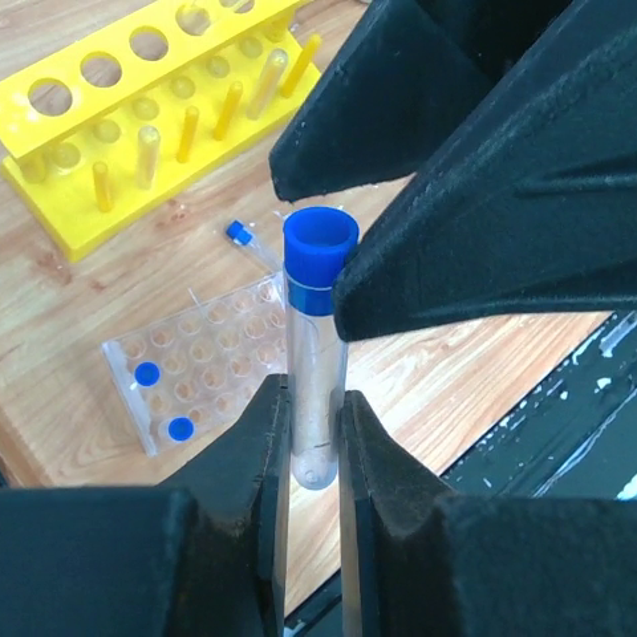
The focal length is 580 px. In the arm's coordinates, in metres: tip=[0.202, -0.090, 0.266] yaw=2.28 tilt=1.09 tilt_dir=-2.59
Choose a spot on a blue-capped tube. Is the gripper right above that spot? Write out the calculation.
Blue-capped tube: pixel (315, 345)
Spot straight below the gripper: (212, 418)
Offset right in the image ≈ -0.013 m (measured parallel to the ground, though from here the point appears right of the landing spot)
Offset up in the image ≈ 0.007 m
Image right, in the arm's axes = (cos(yaw), sin(yaw)) = (cos(2.28), sin(2.28)) = (-0.651, 0.759)
Image up, in the arm's axes = (-sin(yaw), cos(yaw)) = (-0.759, -0.651)
Move = offset right × image right + offset up × image up = -0.013 × (-0.651, 0.759) + 0.007 × (-0.759, -0.651) = (0.003, -0.014) m
Target = tip + move = (0.202, -0.090) + (0.003, -0.014) = (0.205, -0.104) m
Distance to move = √(0.003² + (-0.014)²) = 0.014 m
Lined up (within 0.02 m)? 0.014 < 0.02, so yes
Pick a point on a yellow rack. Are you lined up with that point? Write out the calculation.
Yellow rack: pixel (146, 133)
Spot straight below the gripper: (212, 418)
Offset right in the image ≈ -0.054 m
Offset up in the image ≈ 0.153 m
Image right, in the arm's axes = (cos(yaw), sin(yaw)) = (cos(2.28), sin(2.28)) = (-0.651, 0.759)
Image up, in the arm's axes = (-sin(yaw), cos(yaw)) = (-0.759, -0.651)
Move = offset right × image right + offset up × image up = -0.054 × (-0.651, 0.759) + 0.153 × (-0.759, -0.651) = (-0.081, -0.141) m
Target = tip + move = (0.202, -0.090) + (-0.081, -0.141) = (0.121, -0.231) m
Distance to move = √((-0.081)² + (-0.141)²) = 0.163 m
Lined up (within 0.02 m)? 0.163 ≥ 0.02, so no
